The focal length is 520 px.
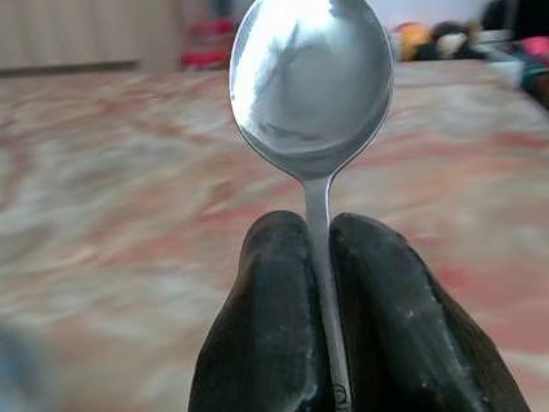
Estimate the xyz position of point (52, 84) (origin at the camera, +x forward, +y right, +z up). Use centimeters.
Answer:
(88.2, -37.9, 20.6)

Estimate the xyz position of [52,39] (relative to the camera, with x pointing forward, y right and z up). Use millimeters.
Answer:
(1025, -441, 330)

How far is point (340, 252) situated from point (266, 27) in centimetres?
6.6

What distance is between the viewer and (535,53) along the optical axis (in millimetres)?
1205

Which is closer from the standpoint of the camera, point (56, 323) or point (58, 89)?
point (56, 323)

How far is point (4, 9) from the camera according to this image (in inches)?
39.44

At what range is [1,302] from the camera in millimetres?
348

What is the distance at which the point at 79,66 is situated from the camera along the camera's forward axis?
104.9cm

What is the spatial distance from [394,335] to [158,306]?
0.287 metres

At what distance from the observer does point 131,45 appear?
1.013 m

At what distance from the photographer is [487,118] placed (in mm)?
602

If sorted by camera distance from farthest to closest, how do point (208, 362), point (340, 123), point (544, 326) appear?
point (544, 326) > point (340, 123) > point (208, 362)

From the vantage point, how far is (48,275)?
372mm

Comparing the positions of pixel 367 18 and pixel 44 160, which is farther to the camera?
pixel 44 160

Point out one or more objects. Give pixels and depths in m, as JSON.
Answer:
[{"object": "metal spoon", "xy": [311, 66], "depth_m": 0.124}]

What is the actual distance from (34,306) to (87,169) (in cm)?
23.0

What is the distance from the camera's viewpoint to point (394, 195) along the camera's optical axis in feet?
1.452

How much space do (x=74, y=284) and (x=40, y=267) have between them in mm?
42
